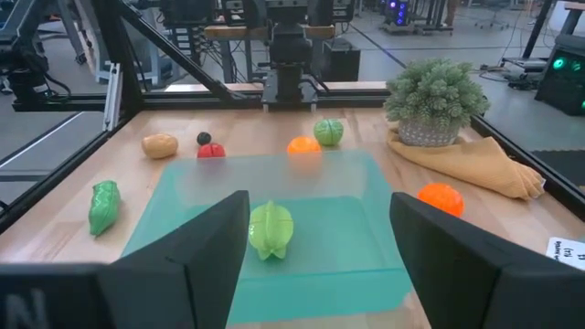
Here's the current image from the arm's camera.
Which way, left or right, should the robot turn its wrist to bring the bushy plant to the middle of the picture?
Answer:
right
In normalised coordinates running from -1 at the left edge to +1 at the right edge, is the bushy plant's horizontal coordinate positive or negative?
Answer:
positive
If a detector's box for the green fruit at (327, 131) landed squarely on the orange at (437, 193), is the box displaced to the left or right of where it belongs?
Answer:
right
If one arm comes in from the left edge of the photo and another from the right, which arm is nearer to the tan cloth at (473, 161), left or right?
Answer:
right
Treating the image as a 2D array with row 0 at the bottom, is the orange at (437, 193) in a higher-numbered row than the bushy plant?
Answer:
no
